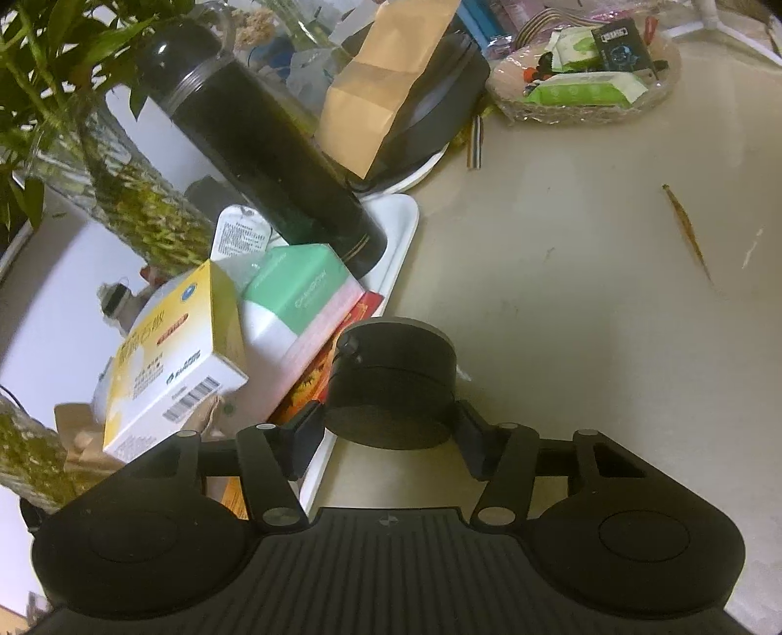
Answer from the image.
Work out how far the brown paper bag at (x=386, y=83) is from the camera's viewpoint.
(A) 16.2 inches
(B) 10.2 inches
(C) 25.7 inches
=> B
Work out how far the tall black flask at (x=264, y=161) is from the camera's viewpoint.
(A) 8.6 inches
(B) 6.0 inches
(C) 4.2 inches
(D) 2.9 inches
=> A
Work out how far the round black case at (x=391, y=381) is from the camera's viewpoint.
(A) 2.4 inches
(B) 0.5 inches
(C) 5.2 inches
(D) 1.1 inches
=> C
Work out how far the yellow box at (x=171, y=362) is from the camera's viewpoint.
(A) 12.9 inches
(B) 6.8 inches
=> B
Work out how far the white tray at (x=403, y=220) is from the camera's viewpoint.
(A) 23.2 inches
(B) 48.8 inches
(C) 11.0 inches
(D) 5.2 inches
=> C
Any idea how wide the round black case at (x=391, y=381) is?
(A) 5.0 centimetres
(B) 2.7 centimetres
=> A
